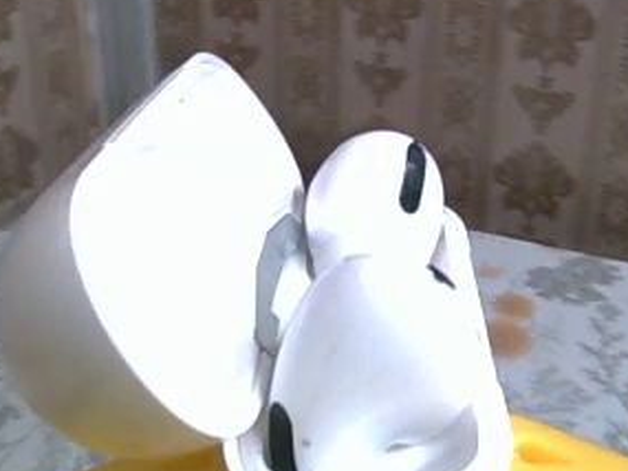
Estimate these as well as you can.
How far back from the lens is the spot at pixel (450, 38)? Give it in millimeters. About 690 millimeters
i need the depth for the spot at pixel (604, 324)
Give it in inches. About 23 inches
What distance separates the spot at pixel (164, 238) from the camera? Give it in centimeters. About 6 centimeters
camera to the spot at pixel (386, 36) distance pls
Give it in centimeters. About 71 centimeters
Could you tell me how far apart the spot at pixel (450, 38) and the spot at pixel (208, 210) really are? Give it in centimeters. About 65 centimeters
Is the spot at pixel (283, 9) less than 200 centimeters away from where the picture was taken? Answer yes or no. Yes
